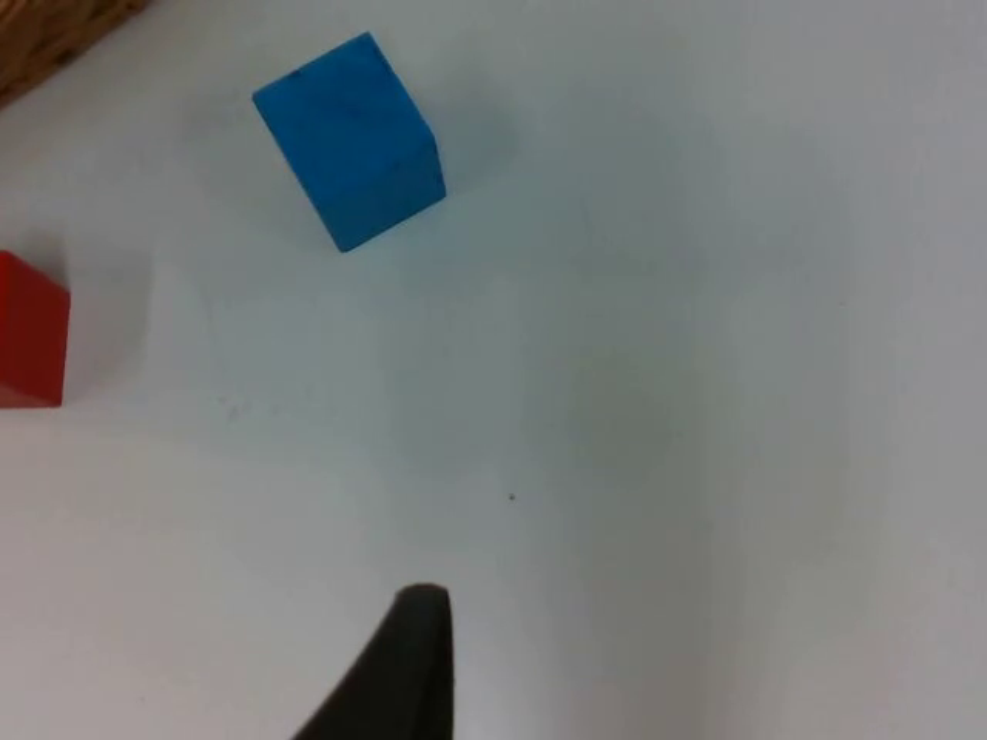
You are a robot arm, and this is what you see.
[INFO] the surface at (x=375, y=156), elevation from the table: 1.9 inches.
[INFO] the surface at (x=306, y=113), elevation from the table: 1.9 inches.
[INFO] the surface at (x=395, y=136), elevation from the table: 1.9 inches.
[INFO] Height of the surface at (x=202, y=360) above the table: 0.0 inches.
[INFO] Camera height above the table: 13.9 inches.
